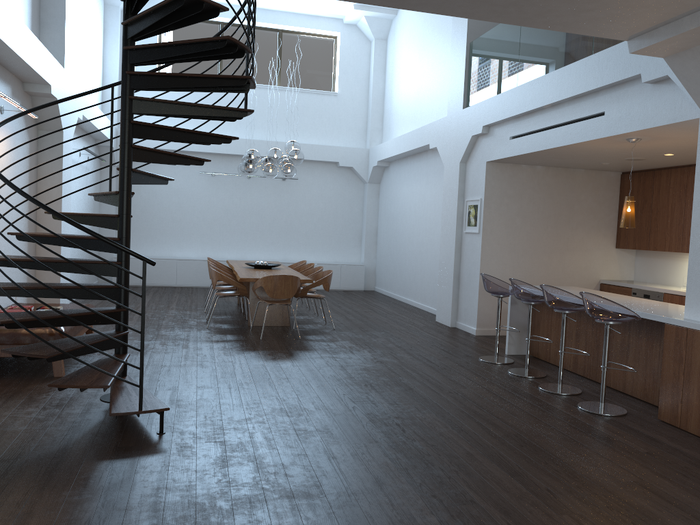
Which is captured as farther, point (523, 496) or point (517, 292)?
point (517, 292)

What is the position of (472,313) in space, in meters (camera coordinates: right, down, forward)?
(1.80, 0.75, 8.95)

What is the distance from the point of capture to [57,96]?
755cm

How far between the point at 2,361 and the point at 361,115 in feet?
33.9

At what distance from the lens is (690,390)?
470 cm

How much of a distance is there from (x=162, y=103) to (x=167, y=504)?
312cm

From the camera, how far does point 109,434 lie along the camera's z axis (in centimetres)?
409

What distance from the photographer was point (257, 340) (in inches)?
300

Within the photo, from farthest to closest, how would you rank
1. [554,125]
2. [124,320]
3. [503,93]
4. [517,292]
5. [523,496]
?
[503,93]
[554,125]
[517,292]
[124,320]
[523,496]

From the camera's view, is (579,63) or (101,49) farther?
(101,49)

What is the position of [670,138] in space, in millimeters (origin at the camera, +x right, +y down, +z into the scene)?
(3185, -1231, 6016)

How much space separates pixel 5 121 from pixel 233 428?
302cm

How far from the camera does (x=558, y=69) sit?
22.3 feet

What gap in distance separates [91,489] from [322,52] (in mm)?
12895

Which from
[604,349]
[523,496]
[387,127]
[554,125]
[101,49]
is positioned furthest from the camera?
[387,127]

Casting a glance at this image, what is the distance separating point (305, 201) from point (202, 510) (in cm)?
1156

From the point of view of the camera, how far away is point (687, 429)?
15.4 feet

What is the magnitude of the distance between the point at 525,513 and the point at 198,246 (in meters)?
11.6

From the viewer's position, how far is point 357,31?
14.3 meters

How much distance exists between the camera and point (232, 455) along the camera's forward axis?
3821 mm

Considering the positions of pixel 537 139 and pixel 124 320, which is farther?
pixel 537 139

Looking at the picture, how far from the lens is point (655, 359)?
5433mm

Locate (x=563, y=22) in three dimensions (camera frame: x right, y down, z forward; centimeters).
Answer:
(151, -170, 430)
